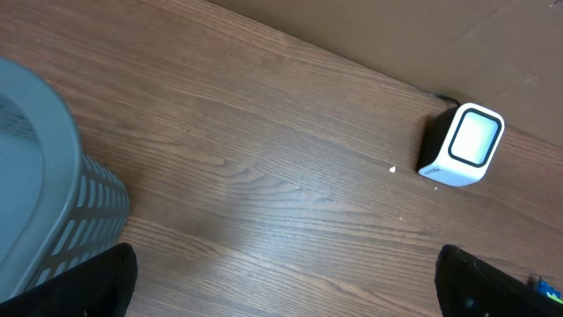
Q: distance from camera to point x=263, y=106?
(A) 47.7 centimeters
(B) 8.4 centimeters
(C) 26.7 centimeters
(D) 14.9 centimeters
A: A
Q: distance from camera to point x=333, y=191?
(A) 21.7 centimeters
(B) 47.3 centimeters
(C) 32.0 centimeters
(D) 69.9 centimeters
A: B
Q: distance from camera to point x=487, y=235?
(A) 101.4 centimeters
(B) 51.6 centimeters
(C) 199.3 centimeters
(D) 26.3 centimeters
A: B
Q: distance from camera to point x=501, y=238?
(A) 29.0 centimeters
(B) 16.1 centimeters
(C) 52.1 centimeters
A: C
Q: distance from camera to point x=94, y=110?
(A) 42.3 centimeters
(B) 123.1 centimeters
(C) 24.8 centimeters
(D) 72.1 centimeters
A: A
